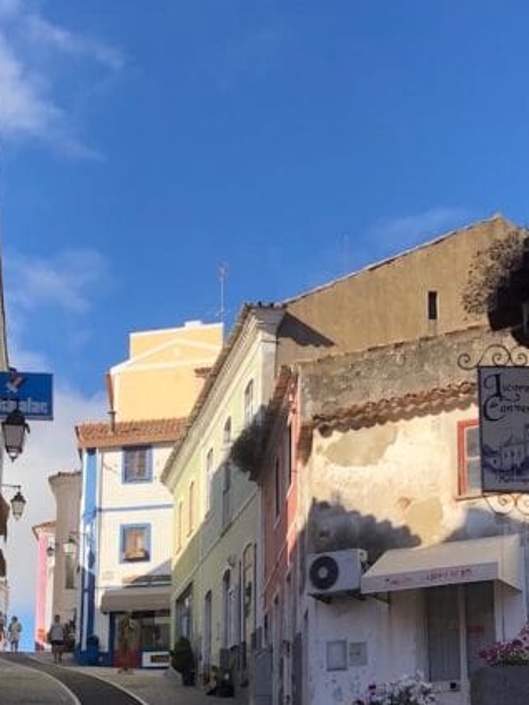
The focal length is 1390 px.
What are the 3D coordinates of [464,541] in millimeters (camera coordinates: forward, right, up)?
(17581, 2561, -2406)

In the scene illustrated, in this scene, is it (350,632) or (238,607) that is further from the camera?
(238,607)

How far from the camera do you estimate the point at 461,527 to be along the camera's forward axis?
58.3 ft

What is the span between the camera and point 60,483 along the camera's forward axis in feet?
190

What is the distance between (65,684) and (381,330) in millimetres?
10846

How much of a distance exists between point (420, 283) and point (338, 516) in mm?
7940

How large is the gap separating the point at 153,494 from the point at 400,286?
20253 mm

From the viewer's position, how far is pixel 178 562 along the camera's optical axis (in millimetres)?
36304

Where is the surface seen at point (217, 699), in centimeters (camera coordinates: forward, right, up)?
(2652, -92, -676)

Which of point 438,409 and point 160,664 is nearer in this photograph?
point 438,409

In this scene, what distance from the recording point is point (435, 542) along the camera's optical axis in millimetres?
17836

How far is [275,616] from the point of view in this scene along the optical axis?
73.0 ft

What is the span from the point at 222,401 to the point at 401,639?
40.0 feet

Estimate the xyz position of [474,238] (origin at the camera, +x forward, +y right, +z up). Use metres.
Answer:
(25.84, 3.83, 2.04)

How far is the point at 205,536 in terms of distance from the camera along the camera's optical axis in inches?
1254

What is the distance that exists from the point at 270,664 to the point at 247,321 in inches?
260

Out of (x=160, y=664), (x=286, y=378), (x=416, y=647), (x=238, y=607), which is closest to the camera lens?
(x=416, y=647)

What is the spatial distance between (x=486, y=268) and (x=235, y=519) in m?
8.70

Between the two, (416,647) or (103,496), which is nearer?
(416,647)

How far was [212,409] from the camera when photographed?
30584mm

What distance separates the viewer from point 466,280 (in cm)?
2511

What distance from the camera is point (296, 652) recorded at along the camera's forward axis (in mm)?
19889

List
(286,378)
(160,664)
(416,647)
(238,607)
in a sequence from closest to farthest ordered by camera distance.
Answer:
(416,647) < (286,378) < (238,607) < (160,664)
